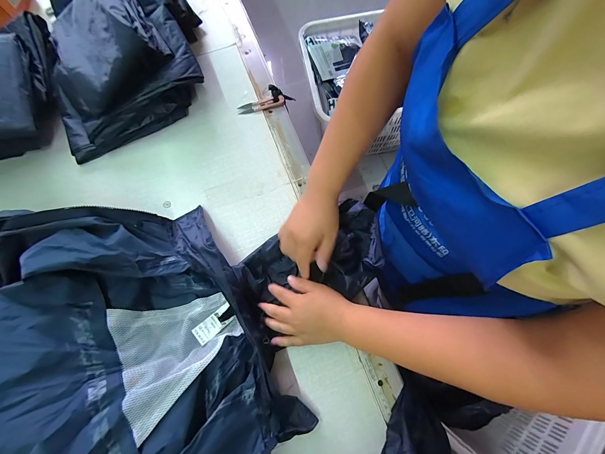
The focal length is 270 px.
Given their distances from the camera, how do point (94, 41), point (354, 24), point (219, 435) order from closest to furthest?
point (219, 435) < point (94, 41) < point (354, 24)

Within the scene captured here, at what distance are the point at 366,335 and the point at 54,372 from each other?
0.433 metres

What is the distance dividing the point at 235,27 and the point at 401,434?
0.934m

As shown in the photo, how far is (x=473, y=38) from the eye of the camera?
190mm

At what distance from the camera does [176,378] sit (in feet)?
1.238

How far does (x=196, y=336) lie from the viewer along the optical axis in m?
0.431

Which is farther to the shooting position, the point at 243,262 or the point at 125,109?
the point at 125,109

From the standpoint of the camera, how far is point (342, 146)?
0.359 m

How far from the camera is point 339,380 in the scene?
0.419 m

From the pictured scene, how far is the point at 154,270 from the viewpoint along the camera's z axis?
0.436 meters

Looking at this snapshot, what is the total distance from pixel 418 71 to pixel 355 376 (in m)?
0.418

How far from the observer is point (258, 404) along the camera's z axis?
399 mm

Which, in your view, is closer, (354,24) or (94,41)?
(94,41)

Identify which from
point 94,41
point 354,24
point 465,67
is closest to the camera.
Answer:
point 465,67

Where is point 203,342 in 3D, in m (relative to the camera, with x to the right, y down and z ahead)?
(-0.161, 0.187, 0.430)

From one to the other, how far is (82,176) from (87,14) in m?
0.318

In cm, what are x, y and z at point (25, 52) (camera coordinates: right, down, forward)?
(-59.2, -37.2, 57.0)

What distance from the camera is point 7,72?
0.524 metres

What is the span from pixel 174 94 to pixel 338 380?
2.002 ft

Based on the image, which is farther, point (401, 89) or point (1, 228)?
point (1, 228)

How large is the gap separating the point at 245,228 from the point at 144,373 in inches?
10.66

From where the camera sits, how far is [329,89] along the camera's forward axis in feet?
4.365

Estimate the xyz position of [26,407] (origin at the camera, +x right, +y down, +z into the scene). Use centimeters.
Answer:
(-35.5, 23.2, 34.3)
